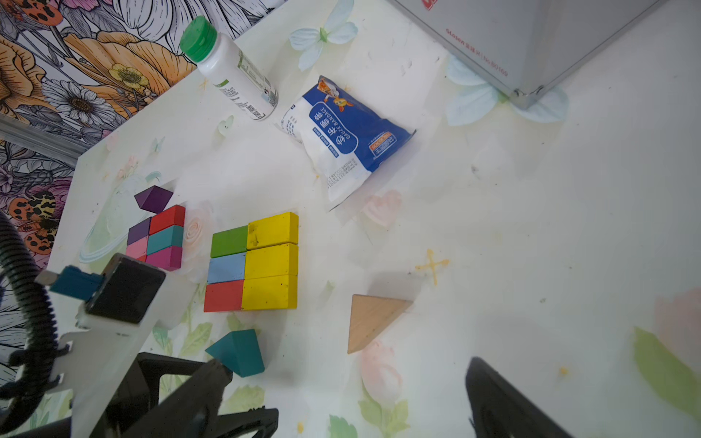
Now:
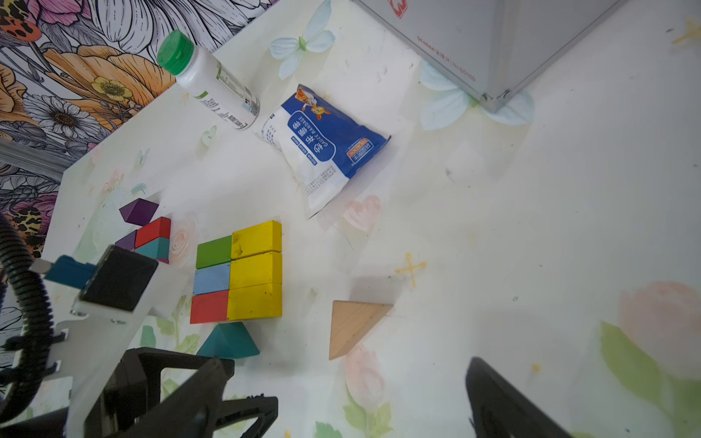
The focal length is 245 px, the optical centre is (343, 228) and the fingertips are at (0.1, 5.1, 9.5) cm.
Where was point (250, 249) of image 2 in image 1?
[266, 239]
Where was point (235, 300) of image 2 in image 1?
[250, 290]
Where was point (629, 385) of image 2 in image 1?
[662, 393]
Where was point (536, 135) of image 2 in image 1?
[569, 133]
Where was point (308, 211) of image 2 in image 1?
[328, 204]
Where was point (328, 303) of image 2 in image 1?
[347, 296]
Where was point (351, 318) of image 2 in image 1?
[370, 313]
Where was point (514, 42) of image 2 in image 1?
[555, 35]
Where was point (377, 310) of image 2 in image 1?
[398, 305]
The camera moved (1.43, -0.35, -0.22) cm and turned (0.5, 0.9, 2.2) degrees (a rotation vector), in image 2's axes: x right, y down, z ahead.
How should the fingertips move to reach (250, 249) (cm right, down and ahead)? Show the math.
Match in image 1: (266, 239)
Lens distortion: small
Corrected for the turn = (266, 239) rotated by (-0.5, -0.9, -2.2) degrees = (262, 244)
Shift in x = 262 - 250 = 12 px
Pixels from centre = 262 - 343 = -81 px
Depth = (focal length * move right - pixels from centre * move ahead) / shift = (245 * 1.43 - (-81) * (-0.22)) / 12 = (350.35 - 17.82) / 12 = 332.53 / 12 = 27.7 cm
Right of the camera ~ -10.6 cm
Down from the camera ~ 2.2 cm
From the fingertips = (right, down, depth) - fingertips = (-10.6, 2.2, 27.7) - (0.1, 5.1, 9.5) = (-10.7, -2.9, 18.2) cm
Between the fingers? no
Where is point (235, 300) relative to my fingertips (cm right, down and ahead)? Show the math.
Match in image 1: (250, 290)
Lens distortion: small
Corrected for the turn = (250, 290) rotated by (-0.5, -0.9, -2.2) degrees = (248, 296)
Shift in x = 248 - 235 = 13 px
Pixels from centre = 248 - 343 = -95 px
Depth = (focal length * move right - pixels from centre * move ahead) / shift = (245 * 1.43 - (-95) * (-0.22)) / 13 = (350.35 - 20.9) / 13 = 329.45 / 13 = 25.3 cm
Right of the camera ~ -11.2 cm
Down from the camera ~ 6.9 cm
From the fingertips = (right, down, depth) - fingertips = (-11.2, 6.9, 25.3) - (0.1, 5.1, 9.5) = (-11.3, 1.8, 15.8) cm
Between the fingers? no
